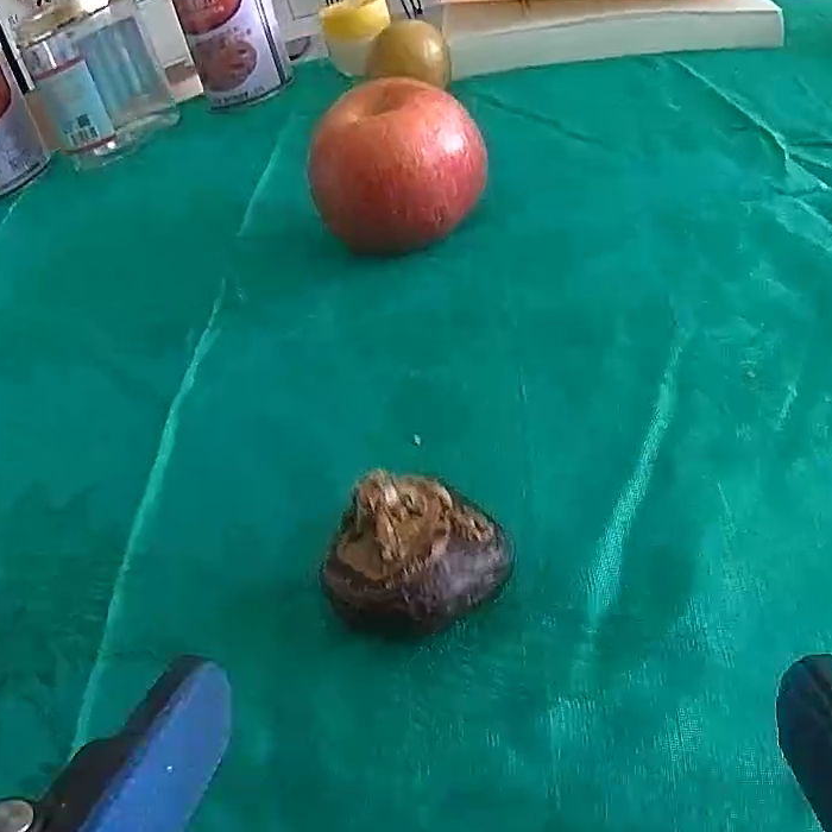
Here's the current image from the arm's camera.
In a depth image where larger numbers mean farther from the camera, which would have the smaller value, the dark wrinkled fruit at (418,558) or the red apple?
the dark wrinkled fruit
Suppose a laser rangefinder on the camera measures both. Which reflection returns sooner, the red apple or the dark wrinkled fruit at (418,558)?
the dark wrinkled fruit
